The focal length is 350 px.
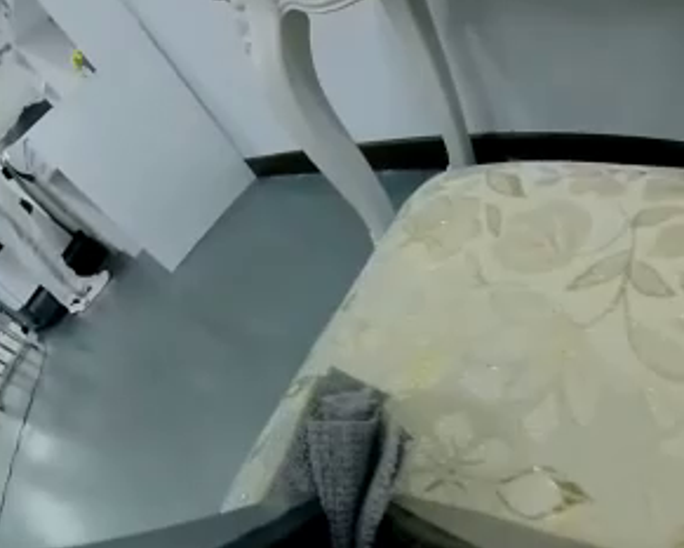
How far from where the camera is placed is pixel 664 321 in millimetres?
88

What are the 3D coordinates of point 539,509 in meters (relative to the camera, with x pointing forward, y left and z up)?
(0.075, -0.053, -0.062)

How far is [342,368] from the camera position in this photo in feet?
0.467

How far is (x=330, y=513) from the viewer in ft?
0.294

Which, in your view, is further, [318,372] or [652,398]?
[318,372]

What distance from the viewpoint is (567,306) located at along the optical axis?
109 millimetres

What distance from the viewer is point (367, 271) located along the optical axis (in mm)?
182

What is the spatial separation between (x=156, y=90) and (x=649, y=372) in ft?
5.232

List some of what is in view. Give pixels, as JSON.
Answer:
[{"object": "bunched grey cloth", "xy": [346, 431]}]

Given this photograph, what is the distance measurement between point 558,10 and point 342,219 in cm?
75.6

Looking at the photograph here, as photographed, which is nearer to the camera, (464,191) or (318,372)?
(318,372)

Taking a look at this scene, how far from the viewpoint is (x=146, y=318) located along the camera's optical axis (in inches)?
52.42

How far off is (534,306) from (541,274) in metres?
0.015

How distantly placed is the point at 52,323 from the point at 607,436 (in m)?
2.720

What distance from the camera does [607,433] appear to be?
78mm

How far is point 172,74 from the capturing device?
1262 mm

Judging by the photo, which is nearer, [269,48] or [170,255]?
[269,48]

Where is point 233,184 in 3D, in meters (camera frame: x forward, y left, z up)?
(1.524, 0.470, 0.394)
